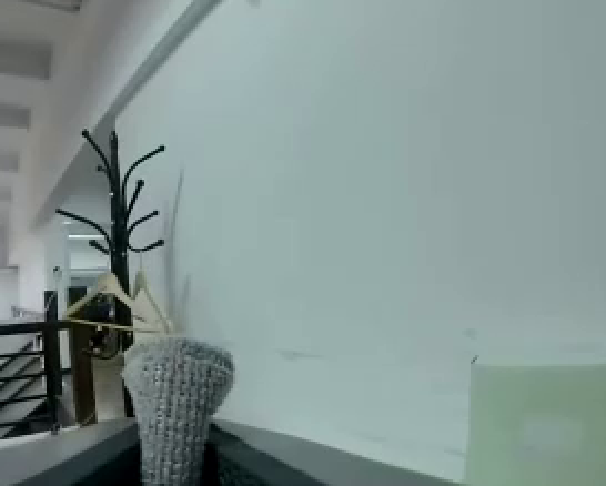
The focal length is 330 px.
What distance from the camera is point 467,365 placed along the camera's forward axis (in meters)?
0.552

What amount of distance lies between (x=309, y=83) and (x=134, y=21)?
1.126 m

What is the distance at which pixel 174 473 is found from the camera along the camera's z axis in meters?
0.076

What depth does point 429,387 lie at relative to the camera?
585 mm

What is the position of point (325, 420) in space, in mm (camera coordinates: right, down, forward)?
(67, 379, 708)

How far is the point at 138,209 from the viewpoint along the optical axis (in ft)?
4.257

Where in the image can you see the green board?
[553,442]

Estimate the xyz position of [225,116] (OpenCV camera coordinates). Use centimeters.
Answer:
(-20.9, -37.4, 94.8)

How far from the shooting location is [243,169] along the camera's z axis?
0.899 metres

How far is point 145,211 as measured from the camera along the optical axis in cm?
126.5

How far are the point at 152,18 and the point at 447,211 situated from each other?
132.2 cm

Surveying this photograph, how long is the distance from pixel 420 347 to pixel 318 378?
23.7 centimetres

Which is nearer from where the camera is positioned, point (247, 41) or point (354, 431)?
point (354, 431)

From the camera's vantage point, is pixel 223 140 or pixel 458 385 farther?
pixel 223 140

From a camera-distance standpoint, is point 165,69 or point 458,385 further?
point 165,69

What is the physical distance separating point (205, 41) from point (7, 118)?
3.874 metres

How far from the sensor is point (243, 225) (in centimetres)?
89.7

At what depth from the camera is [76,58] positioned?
6.225 feet
